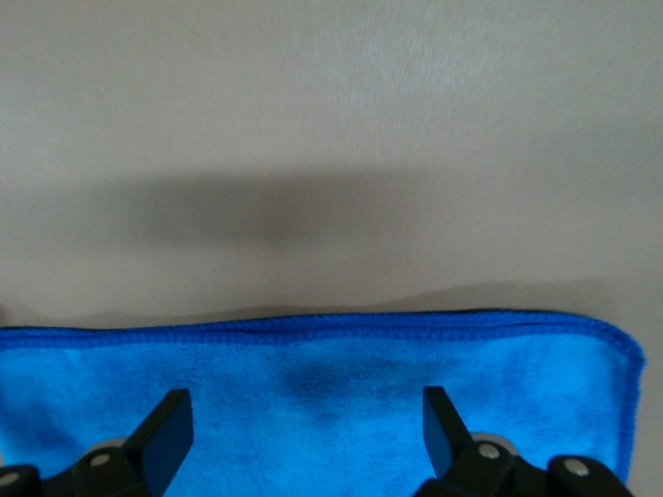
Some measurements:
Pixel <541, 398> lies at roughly 181 millimetres from the camera.
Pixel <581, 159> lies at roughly 154 millimetres from the camera.
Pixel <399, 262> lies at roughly 167 millimetres from the camera.
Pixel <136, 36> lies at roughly 147 millimetres from the camera.
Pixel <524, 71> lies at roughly 146 millimetres from the camera.
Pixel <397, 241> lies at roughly 165 millimetres from the camera.
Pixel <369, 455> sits 192 millimetres from the camera.
